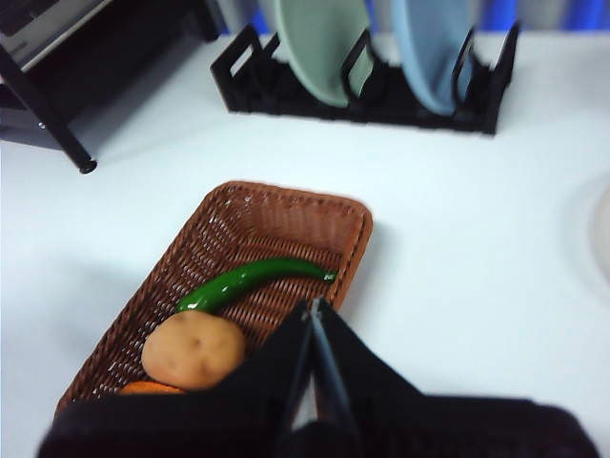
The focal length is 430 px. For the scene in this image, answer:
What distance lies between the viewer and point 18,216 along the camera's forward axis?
631 millimetres

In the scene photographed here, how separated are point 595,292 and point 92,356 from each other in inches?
17.49

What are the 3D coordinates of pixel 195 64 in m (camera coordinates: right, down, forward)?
(-0.221, -0.310, 0.818)

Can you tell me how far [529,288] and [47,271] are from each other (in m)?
0.553

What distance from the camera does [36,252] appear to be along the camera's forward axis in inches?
22.45

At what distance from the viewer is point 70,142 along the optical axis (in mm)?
624

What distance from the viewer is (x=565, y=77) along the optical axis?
57.8 cm

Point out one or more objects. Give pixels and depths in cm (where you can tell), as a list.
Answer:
- corn (151, 387)
- cucumber (250, 281): 41.9 cm
- potato (193, 350): 34.8 cm
- basket (239, 224): 48.8 cm

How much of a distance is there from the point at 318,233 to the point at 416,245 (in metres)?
0.105

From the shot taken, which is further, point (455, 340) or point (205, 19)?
point (205, 19)

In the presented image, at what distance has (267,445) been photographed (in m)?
0.062

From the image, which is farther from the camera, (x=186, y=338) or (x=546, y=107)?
(x=546, y=107)

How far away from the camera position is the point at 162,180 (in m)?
0.615

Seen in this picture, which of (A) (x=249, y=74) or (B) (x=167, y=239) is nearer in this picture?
(B) (x=167, y=239)

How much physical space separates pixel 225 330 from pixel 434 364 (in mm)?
182

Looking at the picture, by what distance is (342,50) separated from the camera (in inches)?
24.03

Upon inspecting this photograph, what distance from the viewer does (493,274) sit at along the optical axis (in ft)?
1.368

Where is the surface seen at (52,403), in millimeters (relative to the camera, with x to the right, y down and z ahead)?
(-255, 172, 423)
